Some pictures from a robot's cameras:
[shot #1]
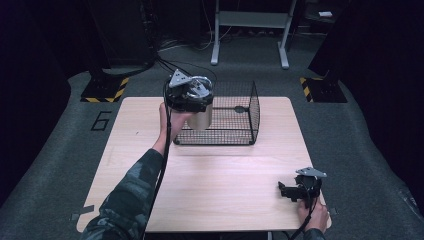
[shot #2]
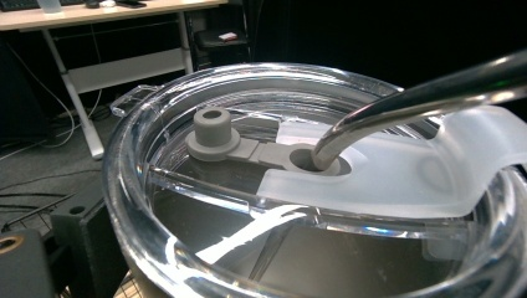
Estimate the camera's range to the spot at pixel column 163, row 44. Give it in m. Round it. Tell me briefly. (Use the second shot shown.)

Roughly 1.9 meters from the viewpoint.

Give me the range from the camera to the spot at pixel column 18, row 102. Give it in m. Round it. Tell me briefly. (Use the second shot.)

Somewhere near 1.4 meters.

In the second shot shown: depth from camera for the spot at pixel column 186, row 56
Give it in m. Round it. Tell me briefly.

Roughly 2.0 meters from the viewpoint.

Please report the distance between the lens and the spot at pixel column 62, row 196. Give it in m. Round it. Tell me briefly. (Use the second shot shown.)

The depth is 1.3 meters.

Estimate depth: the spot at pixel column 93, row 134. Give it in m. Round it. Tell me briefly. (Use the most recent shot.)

1.7 meters, roughly.

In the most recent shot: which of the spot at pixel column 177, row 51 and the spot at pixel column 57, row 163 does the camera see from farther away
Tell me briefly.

The spot at pixel column 177, row 51 is deeper.

